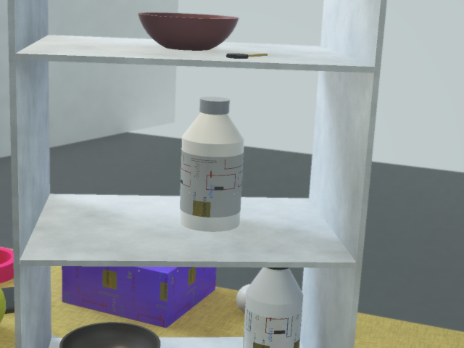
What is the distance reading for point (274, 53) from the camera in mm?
738

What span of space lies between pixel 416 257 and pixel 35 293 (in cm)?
278.0

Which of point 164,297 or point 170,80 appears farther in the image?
point 170,80

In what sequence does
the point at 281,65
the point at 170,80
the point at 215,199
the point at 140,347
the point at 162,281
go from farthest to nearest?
the point at 170,80, the point at 162,281, the point at 140,347, the point at 215,199, the point at 281,65

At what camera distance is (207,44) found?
2.353 feet

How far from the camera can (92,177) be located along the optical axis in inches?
173.32

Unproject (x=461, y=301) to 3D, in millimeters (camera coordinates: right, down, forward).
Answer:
(870, 482, 2894)

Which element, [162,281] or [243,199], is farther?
[162,281]

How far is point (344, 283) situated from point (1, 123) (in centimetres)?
430.6

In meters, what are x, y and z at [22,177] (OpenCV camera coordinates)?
(-0.184, 0.004, 0.671)

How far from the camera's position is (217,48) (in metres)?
0.76

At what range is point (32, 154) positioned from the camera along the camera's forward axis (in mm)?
729

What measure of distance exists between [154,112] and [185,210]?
5.29 metres

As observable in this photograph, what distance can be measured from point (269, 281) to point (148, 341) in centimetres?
17.0

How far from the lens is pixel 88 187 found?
165.41 inches

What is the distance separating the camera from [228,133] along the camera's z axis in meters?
0.75

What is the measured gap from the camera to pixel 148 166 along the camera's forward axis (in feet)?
15.55
